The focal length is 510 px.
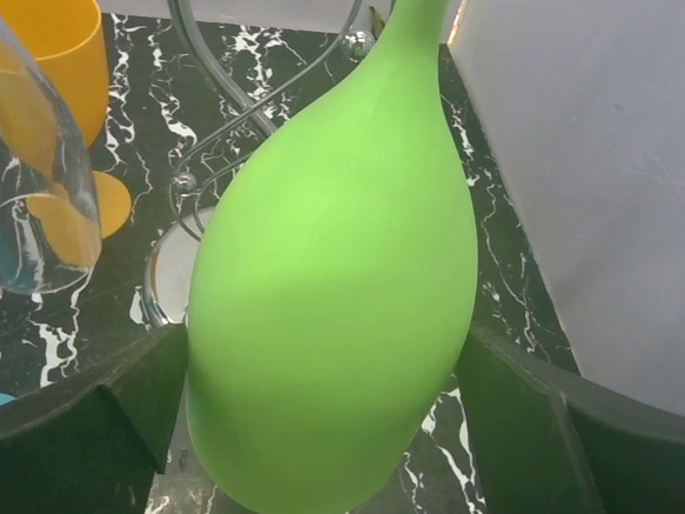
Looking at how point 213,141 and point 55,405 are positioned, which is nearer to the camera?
point 55,405

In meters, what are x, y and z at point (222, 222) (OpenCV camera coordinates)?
(-0.028, -0.008, 0.117)

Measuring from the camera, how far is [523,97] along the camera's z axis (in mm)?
495

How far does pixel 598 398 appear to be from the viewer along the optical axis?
0.284ft

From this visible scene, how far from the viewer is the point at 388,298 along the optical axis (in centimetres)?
10.8

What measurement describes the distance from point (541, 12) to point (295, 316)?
1.520 ft

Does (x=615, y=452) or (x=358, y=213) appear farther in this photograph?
(x=358, y=213)

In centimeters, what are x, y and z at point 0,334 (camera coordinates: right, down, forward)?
(-23.2, 5.3, 33.6)

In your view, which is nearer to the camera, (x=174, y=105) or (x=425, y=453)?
(x=425, y=453)

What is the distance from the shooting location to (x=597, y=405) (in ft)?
0.27

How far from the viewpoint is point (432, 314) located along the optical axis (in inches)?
4.54

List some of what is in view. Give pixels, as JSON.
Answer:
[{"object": "clear glass", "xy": [6, 157]}, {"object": "green wine glass", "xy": [335, 251]}]

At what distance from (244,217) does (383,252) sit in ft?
0.10

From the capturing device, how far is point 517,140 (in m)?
0.51

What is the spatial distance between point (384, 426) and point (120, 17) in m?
0.58

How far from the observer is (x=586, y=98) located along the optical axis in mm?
404

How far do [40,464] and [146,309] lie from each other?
313 mm

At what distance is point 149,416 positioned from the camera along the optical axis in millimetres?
110
